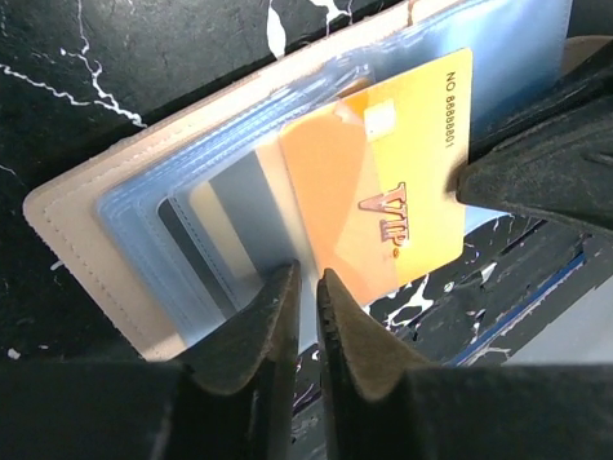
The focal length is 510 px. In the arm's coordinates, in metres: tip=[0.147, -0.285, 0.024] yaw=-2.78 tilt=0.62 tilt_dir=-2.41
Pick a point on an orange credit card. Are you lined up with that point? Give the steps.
Orange credit card: at (374, 158)
Spot straight below the gripper: (285, 251)
Gap right in the picture ~ 0.022 m
Gap up in the picture ~ 0.033 m
Picture right, in the arm's axes = (cos(yaw), sin(yaw)) = (cos(-2.78), sin(-2.78)) = (-0.935, -0.354)
Picture up, in the arm's axes = (-sin(yaw), cos(yaw)) = (0.354, -0.935)
Move = gap right * picture right + gap up * picture up = 0.022 * (-0.935, -0.354) + 0.033 * (0.354, -0.935) = (-0.009, -0.039) m
Goal = tip + move = (0.147, -0.285) + (-0.009, -0.039) = (0.138, -0.324) m
Length of the move = sqrt((-0.009)**2 + (-0.039)**2) = 0.040 m
Lined up (within 0.02 m)? 0.040 >= 0.02, so no
